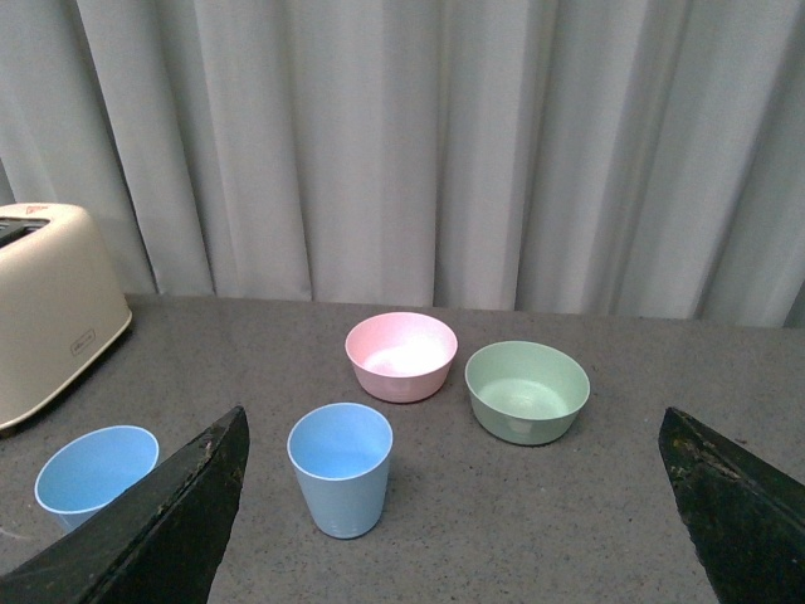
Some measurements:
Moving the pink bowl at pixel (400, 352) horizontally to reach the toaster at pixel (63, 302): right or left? Left.
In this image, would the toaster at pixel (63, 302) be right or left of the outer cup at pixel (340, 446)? Left.
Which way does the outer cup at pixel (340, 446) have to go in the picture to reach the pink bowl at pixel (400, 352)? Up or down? Up.
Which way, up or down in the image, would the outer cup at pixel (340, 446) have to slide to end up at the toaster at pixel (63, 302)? Up.
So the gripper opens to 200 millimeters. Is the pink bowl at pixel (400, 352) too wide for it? No.
